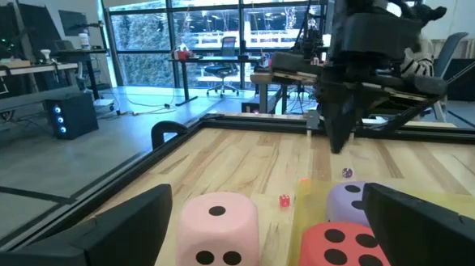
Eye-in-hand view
Prompt: how far r the fingers from the pink die located at x=217, y=255
Use a full sentence.
Response: The distance from the fingertips to the pink die located at x=217, y=255 is 167 mm.

Prompt: Please tell me how far I should go up or down in the tool frame to center on the red die located at x=344, y=262. Use a full sentence.
Response: Seen from the wrist camera, the red die located at x=344, y=262 sits off the gripper axis vertically, at 98 mm down.

Prompt: Moving forward 200 mm along where it's aimed, does the hand stay short of the tiny purple die located at x=347, y=171?
Response: yes

Prompt: Operator check: the red die located at x=344, y=262 left or right of TCP? Use a full sentence.
Response: The red die located at x=344, y=262 lies to the gripper's right.

Prompt: In the left-right direction, how far is the tiny purple die located at x=347, y=171 from the fingers? Use a full sentence.
Response: To be in line with the tiny purple die located at x=347, y=171, the fingertips should slide 177 mm right.

